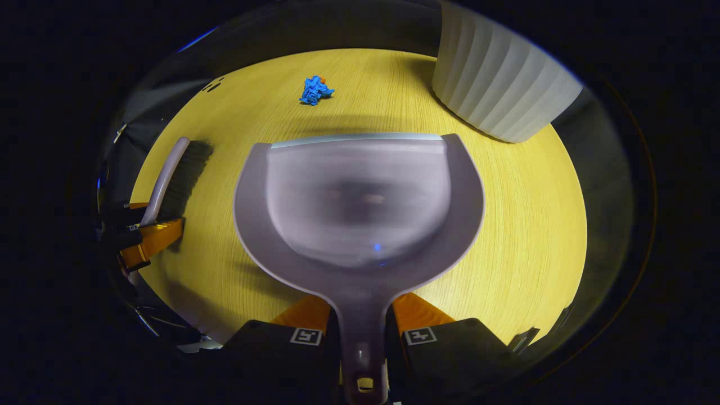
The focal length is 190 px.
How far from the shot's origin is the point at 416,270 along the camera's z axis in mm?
125

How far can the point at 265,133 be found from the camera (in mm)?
192

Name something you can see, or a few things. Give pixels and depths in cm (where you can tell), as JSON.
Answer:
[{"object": "dustpan", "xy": [360, 208], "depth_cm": 15.3}, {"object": "blue trash", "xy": [315, 90], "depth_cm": 18.4}, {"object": "white bin", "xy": [500, 84]}]

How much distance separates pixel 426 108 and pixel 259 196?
233mm

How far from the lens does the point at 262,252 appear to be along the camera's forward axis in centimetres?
11.9

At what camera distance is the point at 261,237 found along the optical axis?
130mm

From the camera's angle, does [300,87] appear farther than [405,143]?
Yes

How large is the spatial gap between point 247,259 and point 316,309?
0.100 metres

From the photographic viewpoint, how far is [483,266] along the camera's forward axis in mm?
133

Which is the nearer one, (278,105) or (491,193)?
(491,193)

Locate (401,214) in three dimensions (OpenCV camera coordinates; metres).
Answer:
(0.034, 0.007, 0.150)

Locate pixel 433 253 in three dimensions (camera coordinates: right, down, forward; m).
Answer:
(0.058, 0.042, 0.131)

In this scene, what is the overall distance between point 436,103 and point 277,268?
11.16 inches

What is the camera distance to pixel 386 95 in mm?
204

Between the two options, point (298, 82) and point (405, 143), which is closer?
point (405, 143)

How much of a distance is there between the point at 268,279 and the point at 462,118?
310 mm

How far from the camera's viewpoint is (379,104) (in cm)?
19.8

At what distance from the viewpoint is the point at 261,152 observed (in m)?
0.161
